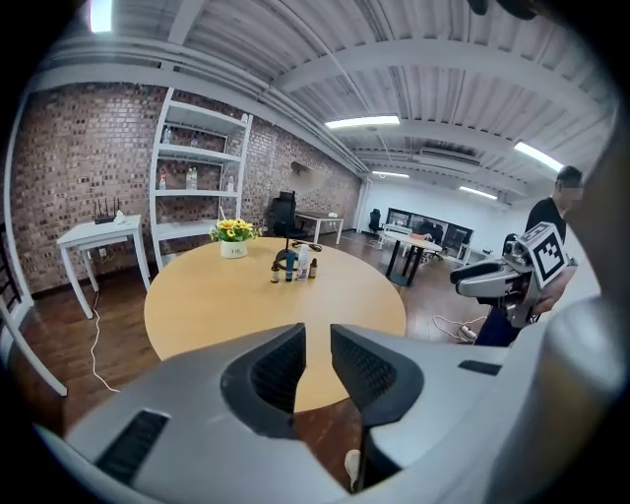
Check if pixel (x=402, y=281) is closer to camera than pixel (x=444, y=209).
=> Yes
distance from camera to pixel (x=260, y=220)?
=> 272 cm
Does the camera see pixel (x=443, y=291) at a greater distance than pixel (x=363, y=380)?
=> Yes
Pixel (x=342, y=222) and pixel (x=346, y=207): which one is nearer to the camera?
=> Pixel (x=342, y=222)
